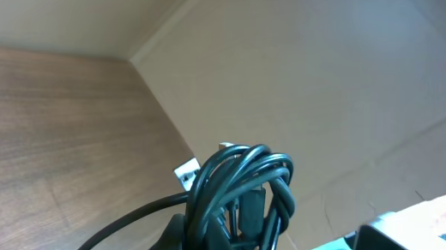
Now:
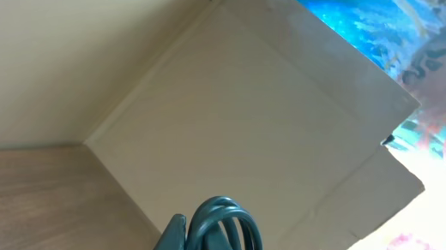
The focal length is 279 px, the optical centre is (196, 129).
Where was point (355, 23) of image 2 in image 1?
out of view
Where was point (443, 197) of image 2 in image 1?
out of view
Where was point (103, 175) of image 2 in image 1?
[146, 95]
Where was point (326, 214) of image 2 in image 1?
[388, 166]
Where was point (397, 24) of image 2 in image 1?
out of view
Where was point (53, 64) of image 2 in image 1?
out of view
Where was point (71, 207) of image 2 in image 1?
[111, 120]
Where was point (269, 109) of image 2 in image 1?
[343, 35]
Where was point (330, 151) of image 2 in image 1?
[412, 94]
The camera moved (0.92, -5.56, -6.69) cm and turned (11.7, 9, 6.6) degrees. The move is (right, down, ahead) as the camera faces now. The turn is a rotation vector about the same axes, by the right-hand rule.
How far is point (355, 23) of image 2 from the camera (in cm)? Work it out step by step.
In image 1: out of view, so can't triangulate
Estimated depth ~ 227.6 cm
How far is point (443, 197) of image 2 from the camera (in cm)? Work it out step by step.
In image 1: out of view, so can't triangulate
Estimated depth ~ 204.0 cm
